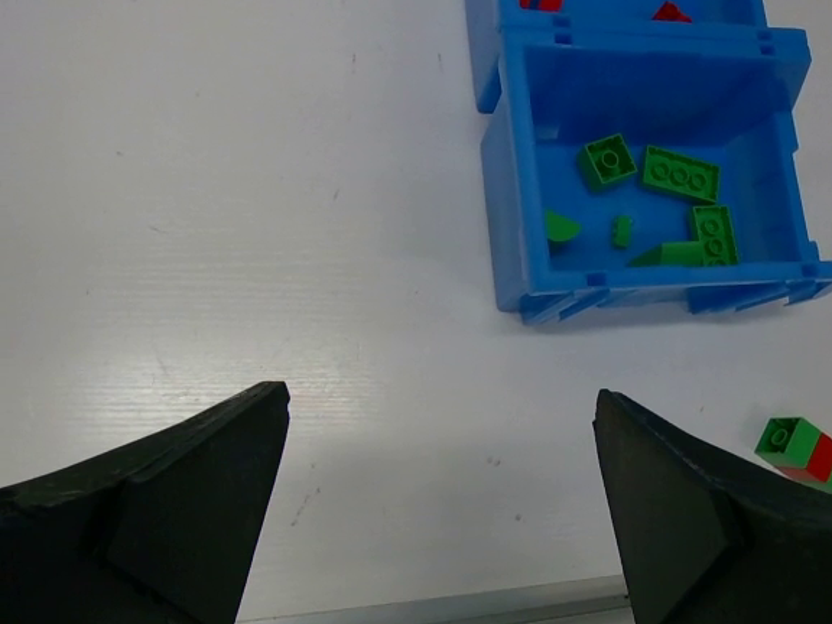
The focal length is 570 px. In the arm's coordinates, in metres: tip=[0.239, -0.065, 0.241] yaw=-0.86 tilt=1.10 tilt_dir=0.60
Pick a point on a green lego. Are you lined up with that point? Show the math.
Green lego: at (681, 175)
Spot straight below the gripper: (376, 433)
Offset right in the picture ≈ 0.223 m
Offset up in the picture ≈ 0.200 m
Picture right, in the arm's axes = (cos(yaw), sin(yaw)) = (cos(-0.86), sin(-0.86)) = (0.652, -0.758)
Picture up, in the arm's axes = (-sin(yaw), cos(yaw)) = (0.758, 0.652)
Move = offset right * picture right + offset up * picture up = 0.223 * (0.652, -0.758) + 0.200 * (0.758, 0.652) = (0.297, -0.039) m
Target = tip + move = (0.239, -0.065) + (0.297, -0.039) = (0.536, -0.104) m
Distance to move = sqrt(0.297^2 + (-0.039)^2) = 0.300 m
Lined up (within 0.02 m)? 0.300 >= 0.02, so no
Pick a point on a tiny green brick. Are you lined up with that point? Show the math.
Tiny green brick: at (670, 252)
Spot straight below the gripper: (376, 433)
Offset right in the picture ≈ 0.187 m
Offset up in the picture ≈ 0.122 m
Picture right, in the arm's axes = (cos(yaw), sin(yaw)) = (cos(-0.86), sin(-0.86)) = (0.652, -0.758)
Picture up, in the arm's axes = (-sin(yaw), cos(yaw)) = (0.758, 0.652)
Move = offset right * picture right + offset up * picture up = 0.187 * (0.652, -0.758) + 0.122 * (0.758, 0.652) = (0.214, -0.062) m
Target = tip + move = (0.239, -0.065) + (0.214, -0.062) = (0.453, -0.127) m
Distance to move = sqrt(0.214^2 + (-0.062)^2) = 0.223 m
Lined up (within 0.02 m)? 0.223 >= 0.02, so no
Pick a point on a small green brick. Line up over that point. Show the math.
Small green brick: at (789, 438)
Spot straight below the gripper: (376, 433)
Offset right in the picture ≈ 0.289 m
Offset up in the picture ≈ 0.000 m
Picture right, in the arm's axes = (cos(yaw), sin(yaw)) = (cos(-0.86), sin(-0.86)) = (0.652, -0.758)
Picture up, in the arm's axes = (-sin(yaw), cos(yaw)) = (0.758, 0.652)
Move = offset right * picture right + offset up * picture up = 0.289 * (0.652, -0.758) + 0.000 * (0.758, 0.652) = (0.188, -0.219) m
Target = tip + move = (0.239, -0.065) + (0.188, -0.219) = (0.427, -0.284) m
Distance to move = sqrt(0.188^2 + (-0.219)^2) = 0.289 m
Lined up already (within 0.02 m)? 0.289 >= 0.02, so no
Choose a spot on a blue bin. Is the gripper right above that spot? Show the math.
Blue bin: at (712, 100)
Spot straight below the gripper: (376, 433)
Offset right in the picture ≈ 0.214 m
Offset up in the picture ≈ 0.227 m
Picture right, in the arm's axes = (cos(yaw), sin(yaw)) = (cos(-0.86), sin(-0.86)) = (0.652, -0.758)
Picture up, in the arm's axes = (-sin(yaw), cos(yaw)) = (0.758, 0.652)
Move = offset right * picture right + offset up * picture up = 0.214 * (0.652, -0.758) + 0.227 * (0.758, 0.652) = (0.312, -0.014) m
Target = tip + move = (0.239, -0.065) + (0.312, -0.014) = (0.551, -0.079) m
Distance to move = sqrt(0.312^2 + (-0.014)^2) = 0.312 m
Lined up (within 0.02 m)? 0.312 >= 0.02, so no
